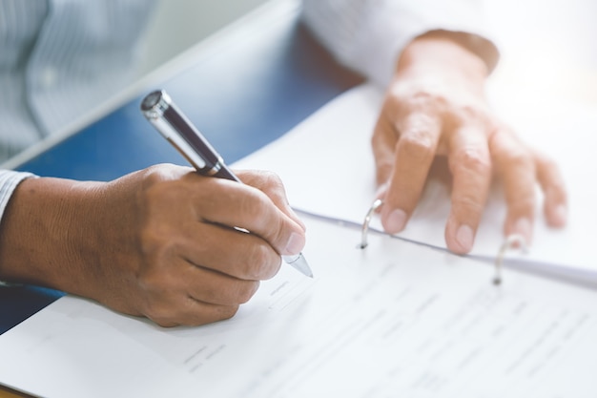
(1) how long the pen located at [196, 149] is? (in m) Leave out the unit.
Solution: 0.128
(2) Quick one: depth of the pen located at [196, 149]? (in m) Leave out the unit.
Solution: 0.635
(3) Grasp planning: width of the pen located at [196, 149]? (in m) Leave out the unit.
Solution: 0.014
